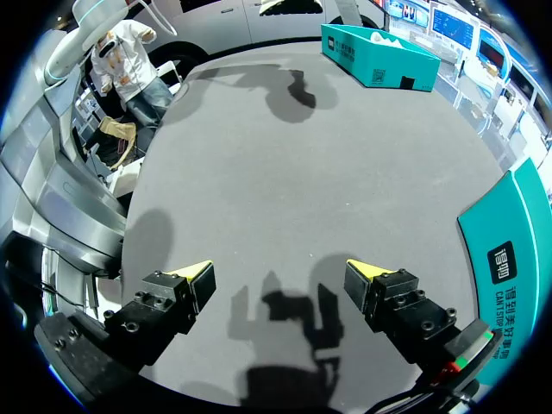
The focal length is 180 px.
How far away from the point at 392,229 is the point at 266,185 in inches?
7.77

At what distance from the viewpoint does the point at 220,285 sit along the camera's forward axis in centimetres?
21.2

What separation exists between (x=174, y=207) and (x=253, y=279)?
7.39 inches

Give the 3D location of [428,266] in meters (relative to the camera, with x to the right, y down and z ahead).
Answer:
(0.207, 0.094, 0.179)

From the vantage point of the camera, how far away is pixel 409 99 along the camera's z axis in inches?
14.23

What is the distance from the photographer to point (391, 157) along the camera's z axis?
10.77 inches

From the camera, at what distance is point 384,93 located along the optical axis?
0.38m

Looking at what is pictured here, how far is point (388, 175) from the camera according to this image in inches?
10.13

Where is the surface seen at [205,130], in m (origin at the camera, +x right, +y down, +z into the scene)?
(-0.171, -0.156, 0.377)

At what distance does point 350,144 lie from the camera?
0.979ft

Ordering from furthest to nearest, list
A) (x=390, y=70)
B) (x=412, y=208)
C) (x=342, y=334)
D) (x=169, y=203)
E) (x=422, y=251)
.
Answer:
(x=390, y=70) > (x=169, y=203) > (x=412, y=208) > (x=422, y=251) > (x=342, y=334)

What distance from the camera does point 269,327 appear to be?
179 millimetres

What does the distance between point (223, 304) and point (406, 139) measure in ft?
1.40

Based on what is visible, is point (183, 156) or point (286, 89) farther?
point (286, 89)

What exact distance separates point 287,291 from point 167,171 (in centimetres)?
32.6

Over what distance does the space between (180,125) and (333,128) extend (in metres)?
0.39

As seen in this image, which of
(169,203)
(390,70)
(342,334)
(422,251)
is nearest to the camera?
(342,334)

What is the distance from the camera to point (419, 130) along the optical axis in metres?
0.30

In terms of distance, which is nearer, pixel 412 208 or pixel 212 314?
pixel 212 314

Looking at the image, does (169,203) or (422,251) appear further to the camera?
(169,203)

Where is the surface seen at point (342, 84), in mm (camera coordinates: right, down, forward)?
(174, -316, 413)

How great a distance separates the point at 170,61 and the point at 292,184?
224.4 cm

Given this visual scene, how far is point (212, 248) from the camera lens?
0.24 m
